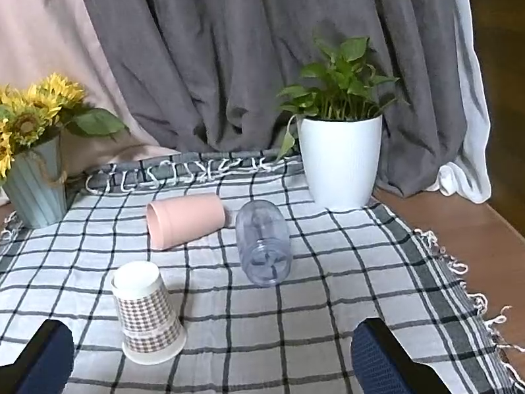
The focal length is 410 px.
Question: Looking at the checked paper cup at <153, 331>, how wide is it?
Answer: 2.2 inches.

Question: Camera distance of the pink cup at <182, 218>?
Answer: 23.2 inches.

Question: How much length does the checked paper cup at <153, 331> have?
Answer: 4.3 inches.

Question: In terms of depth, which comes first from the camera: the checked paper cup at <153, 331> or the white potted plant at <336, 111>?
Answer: The checked paper cup.

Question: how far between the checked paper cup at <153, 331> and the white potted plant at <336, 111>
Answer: 17.2 inches.

